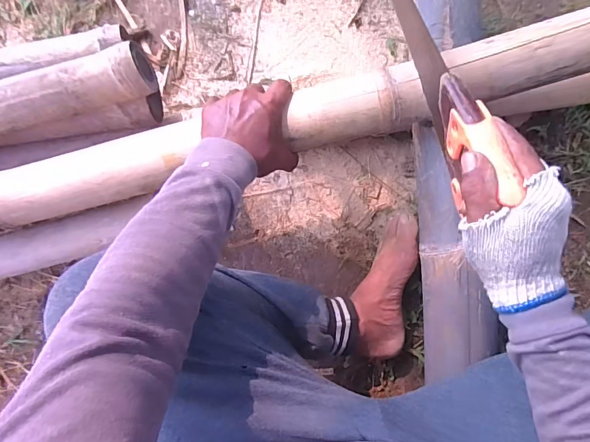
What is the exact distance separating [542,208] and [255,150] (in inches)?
11.03

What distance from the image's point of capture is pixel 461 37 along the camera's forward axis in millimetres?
508

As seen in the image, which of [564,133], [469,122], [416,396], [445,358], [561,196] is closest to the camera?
[561,196]

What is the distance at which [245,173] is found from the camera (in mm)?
410

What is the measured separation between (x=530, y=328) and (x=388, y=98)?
11.37 inches

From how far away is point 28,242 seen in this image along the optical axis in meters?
0.588

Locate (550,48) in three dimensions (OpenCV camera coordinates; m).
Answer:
(0.284, -0.190, 0.431)

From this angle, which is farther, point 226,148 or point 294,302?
point 294,302

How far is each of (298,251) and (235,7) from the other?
0.482m

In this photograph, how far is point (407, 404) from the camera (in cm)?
43.1

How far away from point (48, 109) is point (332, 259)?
1.466 feet

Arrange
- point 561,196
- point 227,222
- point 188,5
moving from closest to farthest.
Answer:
point 561,196
point 227,222
point 188,5

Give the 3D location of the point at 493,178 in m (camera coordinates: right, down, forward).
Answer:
(0.157, -0.033, 0.304)

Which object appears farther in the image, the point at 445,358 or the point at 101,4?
the point at 101,4

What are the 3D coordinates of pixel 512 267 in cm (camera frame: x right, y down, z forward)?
(17.3, 3.7, 30.1)

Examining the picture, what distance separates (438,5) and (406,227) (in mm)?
295

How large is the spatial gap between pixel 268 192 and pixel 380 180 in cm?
19.1

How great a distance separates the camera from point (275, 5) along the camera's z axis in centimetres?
74.3

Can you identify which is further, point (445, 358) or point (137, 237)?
point (445, 358)

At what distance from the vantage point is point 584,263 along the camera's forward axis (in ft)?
1.977

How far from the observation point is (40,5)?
86.3cm

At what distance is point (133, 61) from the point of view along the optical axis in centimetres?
50.5

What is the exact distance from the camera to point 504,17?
2.260 feet
